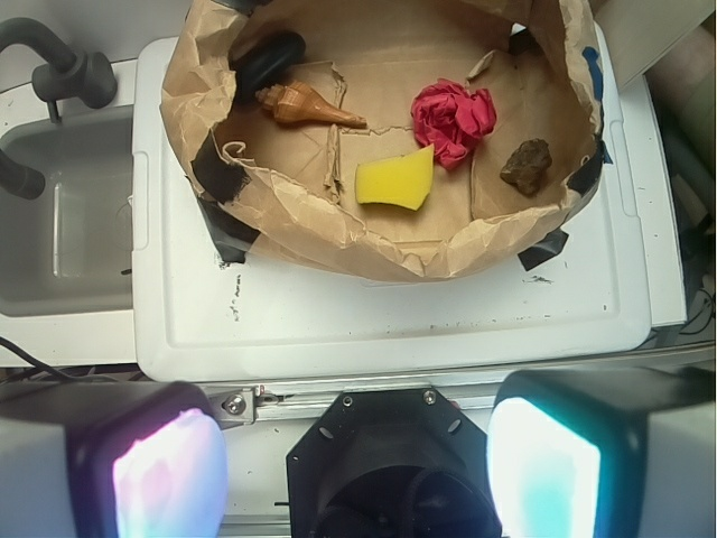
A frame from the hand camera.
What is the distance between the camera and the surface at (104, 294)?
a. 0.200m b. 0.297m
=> b.
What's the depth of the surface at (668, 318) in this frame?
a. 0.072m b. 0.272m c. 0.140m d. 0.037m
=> b.
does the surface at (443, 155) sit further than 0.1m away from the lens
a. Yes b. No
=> a.
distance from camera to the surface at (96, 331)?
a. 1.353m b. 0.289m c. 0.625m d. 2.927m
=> b.
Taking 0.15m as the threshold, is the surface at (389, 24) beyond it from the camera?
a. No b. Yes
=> b.
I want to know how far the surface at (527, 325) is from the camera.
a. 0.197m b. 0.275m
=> b.
